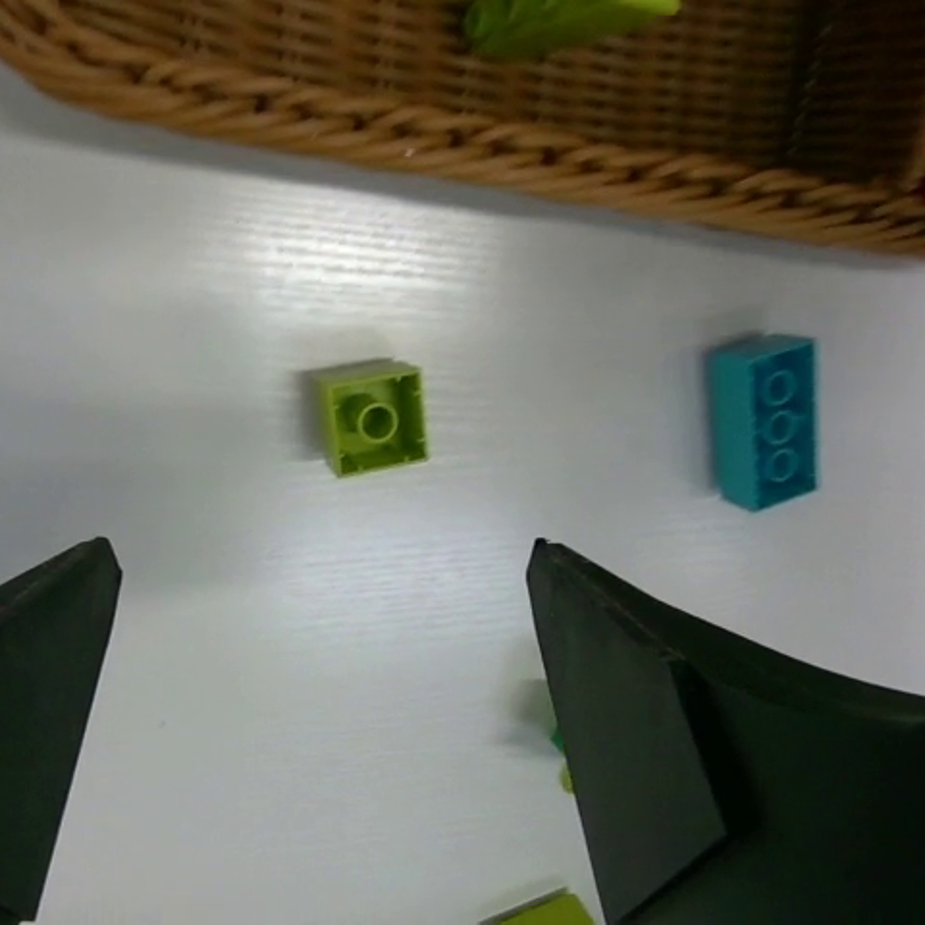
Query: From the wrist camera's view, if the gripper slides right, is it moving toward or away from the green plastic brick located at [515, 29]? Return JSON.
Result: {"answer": "toward"}
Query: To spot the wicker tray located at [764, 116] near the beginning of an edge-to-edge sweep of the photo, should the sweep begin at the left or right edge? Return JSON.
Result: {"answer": "right"}
